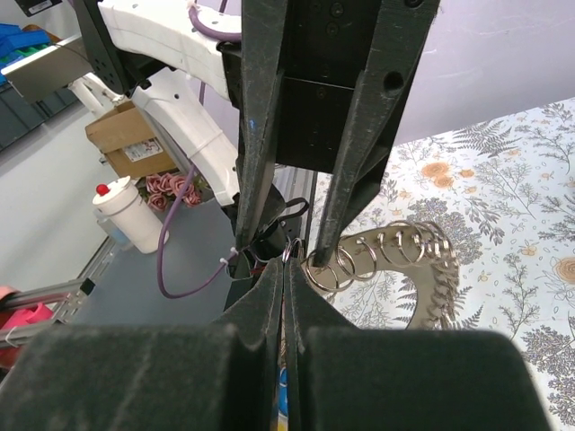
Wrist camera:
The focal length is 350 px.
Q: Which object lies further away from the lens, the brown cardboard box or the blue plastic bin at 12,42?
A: the blue plastic bin
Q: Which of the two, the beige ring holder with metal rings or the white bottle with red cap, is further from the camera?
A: the white bottle with red cap
